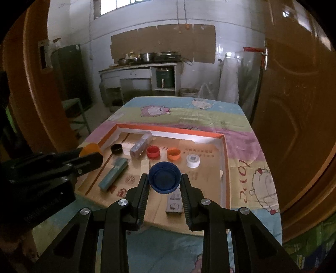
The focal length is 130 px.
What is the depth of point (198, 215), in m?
0.07
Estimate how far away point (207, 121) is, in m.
0.41
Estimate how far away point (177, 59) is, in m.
1.33
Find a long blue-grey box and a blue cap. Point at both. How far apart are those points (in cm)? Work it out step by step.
Long blue-grey box: pixel (114, 175), depth ≈ 23.9 cm
Blue cap: pixel (164, 176), depth ≈ 11.9 cm
Difference in the image plane ≈ 10.5 cm
Depth difference = 23.9 − 11.9 = 12.0 cm
Total distance = √(difference in the image plane² + depth difference²) = √(10.5² + 12.0²) = 15.9 cm
